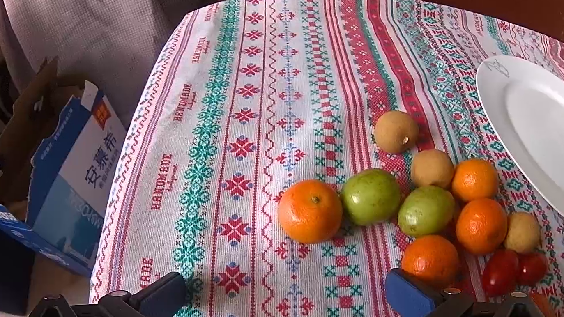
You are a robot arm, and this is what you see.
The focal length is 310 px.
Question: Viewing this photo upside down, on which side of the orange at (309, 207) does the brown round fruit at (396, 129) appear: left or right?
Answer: left

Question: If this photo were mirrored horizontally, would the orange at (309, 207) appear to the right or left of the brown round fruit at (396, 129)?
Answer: right

